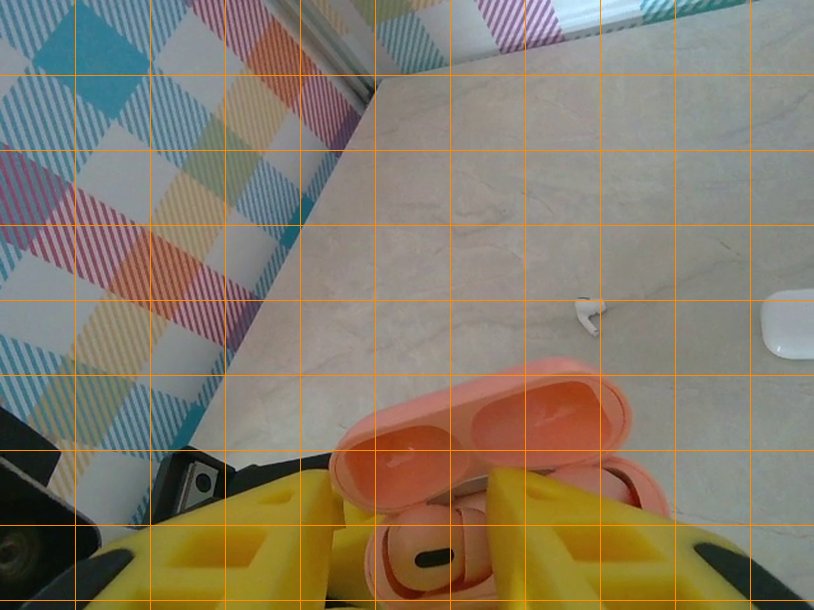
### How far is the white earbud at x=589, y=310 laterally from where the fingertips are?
146 mm right, approximately.

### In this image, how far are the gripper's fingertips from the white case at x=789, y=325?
320 mm, roughly.

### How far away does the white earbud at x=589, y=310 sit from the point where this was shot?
The camera is 395 mm from the white earbud at x=589, y=310.

